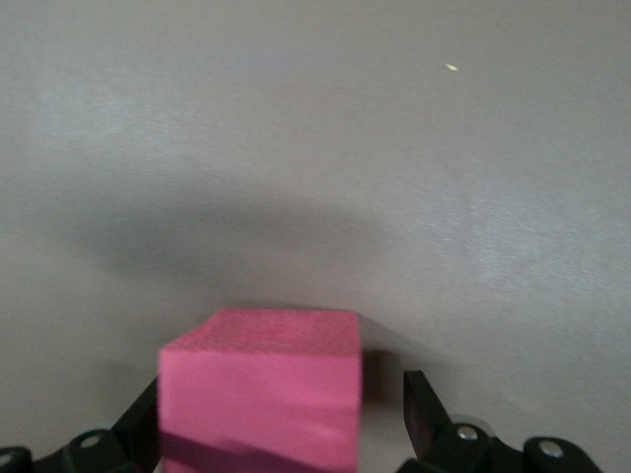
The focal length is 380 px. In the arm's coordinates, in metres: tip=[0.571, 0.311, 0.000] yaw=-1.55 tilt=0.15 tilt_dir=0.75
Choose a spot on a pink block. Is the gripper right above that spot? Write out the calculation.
Pink block: pixel (259, 388)
Going straight down, the gripper lands at: (292, 376)
Gap right in the picture: about 0.000 m
Gap up in the picture: about 0.018 m (measured in the arm's xy plane; from this camera angle, the point appears below the landing spot)
Picture right, in the arm's axes = (cos(yaw), sin(yaw)) = (cos(-1.55), sin(-1.55)) = (0.021, -1.000)
Picture up, in the arm's axes = (-sin(yaw), cos(yaw)) = (1.000, 0.021)
Move = gap right * picture right + gap up * picture up = 0.000 * (0.021, -1.000) + 0.018 * (1.000, 0.021) = (0.018, 0.000) m
Goal = tip + move = (0.571, 0.311) + (0.018, 0.000) = (0.589, 0.311) m
Distance to move = sqrt(0.018^2 + 0.000^2) = 0.018 m
Lined up (within 0.02 m)? 0.018 < 0.02, so yes
